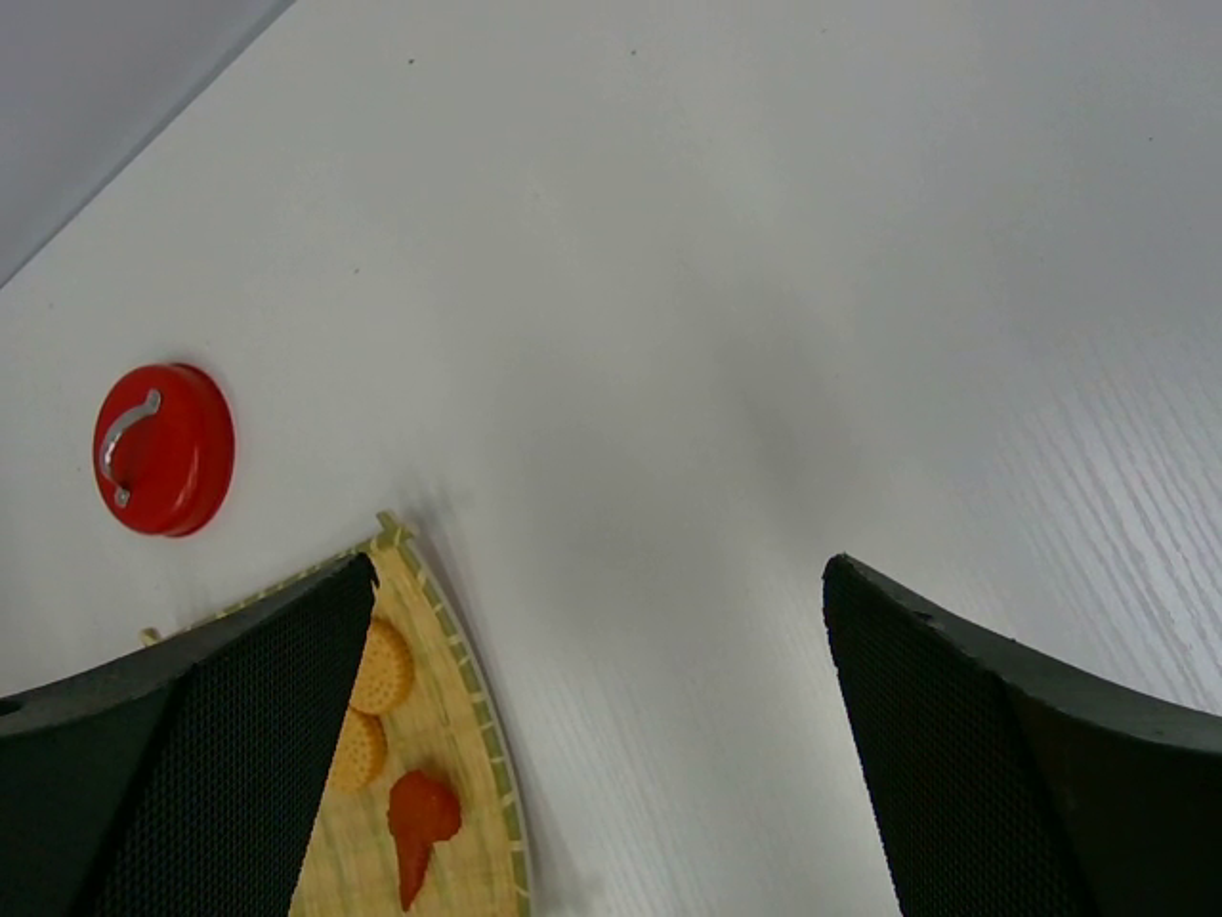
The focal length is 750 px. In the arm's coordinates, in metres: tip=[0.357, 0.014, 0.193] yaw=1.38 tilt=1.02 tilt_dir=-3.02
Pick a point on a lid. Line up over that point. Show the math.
Lid: at (163, 434)
Where the gripper would land: (787, 541)
Offset right in the image ≈ -0.362 m
Offset up in the image ≈ 0.057 m
Image right, in the arm's axes = (cos(yaw), sin(yaw)) = (cos(1.38), sin(1.38)) = (0.190, 0.982)
Image up, in the arm's axes = (-sin(yaw), cos(yaw)) = (-0.982, 0.190)
Move = offset right * image right + offset up * image up = -0.362 * (0.190, 0.982) + 0.057 * (-0.982, 0.190) = (-0.125, -0.345) m
Goal = tip + move = (0.357, 0.014) + (-0.125, -0.345) = (0.232, -0.331) m
Length of the move = sqrt((-0.125)^2 + (-0.345)^2) = 0.367 m
Lined up already (within 0.02 m)? 0.367 >= 0.02, so no
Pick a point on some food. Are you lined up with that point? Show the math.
Food: at (388, 673)
Where the gripper would land: (787, 541)
Offset right in the image ≈ -0.197 m
Offset up in the image ≈ -0.069 m
Image right, in the arm's axes = (cos(yaw), sin(yaw)) = (cos(1.38), sin(1.38)) = (0.190, 0.982)
Image up, in the arm's axes = (-sin(yaw), cos(yaw)) = (-0.982, 0.190)
Move = offset right * image right + offset up * image up = -0.197 * (0.190, 0.982) + (-0.069) * (-0.982, 0.190) = (0.030, -0.207) m
Goal = tip + move = (0.357, 0.014) + (0.030, -0.207) = (0.387, -0.193) m
Length of the move = sqrt(0.030^2 + (-0.207)^2) = 0.209 m
Lined up (within 0.02 m)? 0.209 >= 0.02, so no
